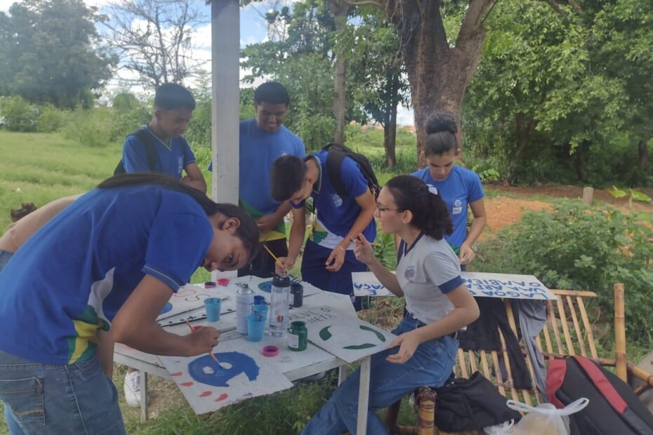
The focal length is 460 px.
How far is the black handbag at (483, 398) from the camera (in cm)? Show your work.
Endpoints: (434, 415), (521, 415)
True size ≈ 34.7 cm
Size in the image = 521 − 434 = 87 px
Distance from the camera = focal length × true size ÷ size in the image = 460 × 34.7 ÷ 87 = 183.5 cm
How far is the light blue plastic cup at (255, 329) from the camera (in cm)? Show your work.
Endpoints: (256, 314), (254, 341)
True size ≈ 11.0 cm
Size in the image = √((256 − 254)² + (341 − 314)²) = 27 px
Distance from the camera = focal length × true size ÷ size in the image = 460 × 11.0 ÷ 27 = 187.4 cm
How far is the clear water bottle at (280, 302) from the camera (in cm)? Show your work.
Endpoints: (281, 275), (277, 336)
True size ≈ 24.8 cm
Size in the image = √((281 − 277)² + (336 − 275)²) = 61 px
Distance from the camera = focal length × true size ÷ size in the image = 460 × 24.8 ÷ 61 = 187.0 cm
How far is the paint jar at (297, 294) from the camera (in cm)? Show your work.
Endpoints: (297, 281), (296, 307)
True size ≈ 12.4 cm
Size in the image = √((297 − 296)² + (307 − 281)²) = 26 px
Distance from the camera = focal length × true size ÷ size in the image = 460 × 12.4 ÷ 26 = 219.4 cm
